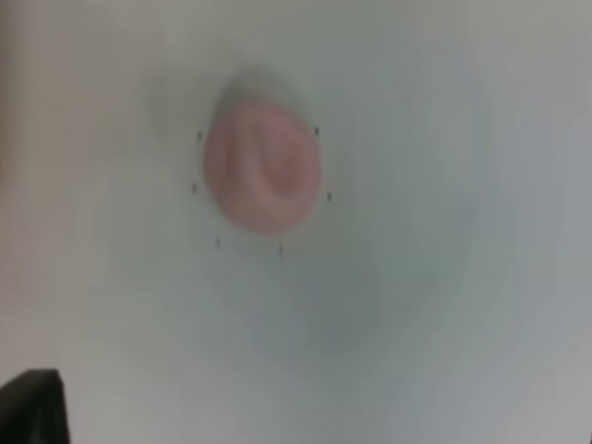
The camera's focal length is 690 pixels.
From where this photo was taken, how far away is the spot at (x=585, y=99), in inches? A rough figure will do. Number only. 16
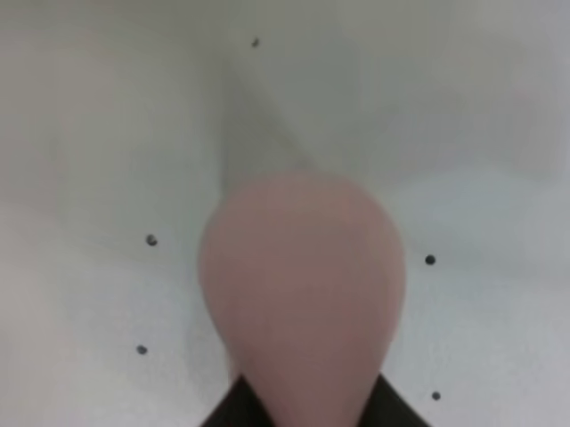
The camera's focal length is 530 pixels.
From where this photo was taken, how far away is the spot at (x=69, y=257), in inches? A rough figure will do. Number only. 6
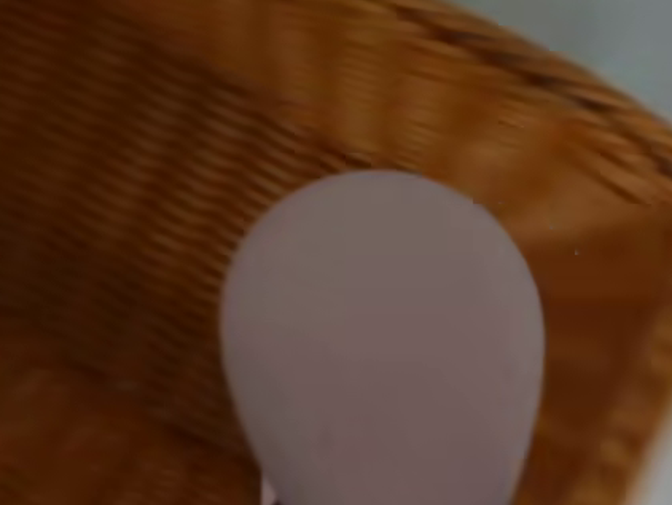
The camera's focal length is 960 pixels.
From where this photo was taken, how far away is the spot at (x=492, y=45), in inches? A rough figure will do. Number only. 10
